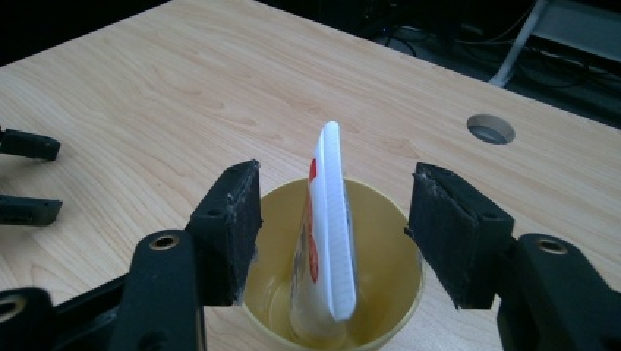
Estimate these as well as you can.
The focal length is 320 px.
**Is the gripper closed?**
No, its jaws are open.

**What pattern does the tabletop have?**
It has a light wood-grain pattern.

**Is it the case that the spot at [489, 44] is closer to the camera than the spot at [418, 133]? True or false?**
False.

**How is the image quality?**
Slightly soft and grainy.

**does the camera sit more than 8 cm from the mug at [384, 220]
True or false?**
True.

